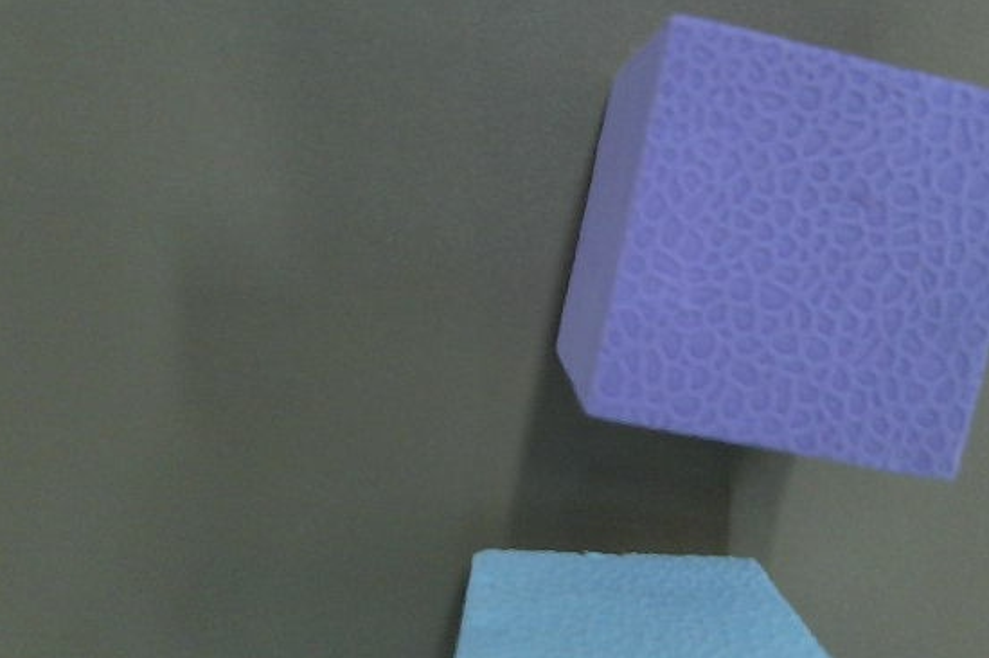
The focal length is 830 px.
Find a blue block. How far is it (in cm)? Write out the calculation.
Pixel: (578, 640)
Edge pixels: (459, 640), (813, 640)
Apparent size = 813 - 459 = 354 px
Actual size ≈ 5.6 cm
Distance = focal length * actual size / apparent size = 830 * 5.6 / 354 = 13.1 cm
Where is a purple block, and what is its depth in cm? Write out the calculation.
Pixel: (804, 213)
Edge pixels: (749, 445), (841, 55)
Apparent size = sqrt((841 - 749)^2 + (445 - 55)^2) = 401 px
Actual size ≈ 6.0 cm
Distance = focal length * actual size / apparent size = 830 * 6.0 / 401 = 12.4 cm
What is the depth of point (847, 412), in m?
0.127
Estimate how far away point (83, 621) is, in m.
0.183
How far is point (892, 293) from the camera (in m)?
0.126
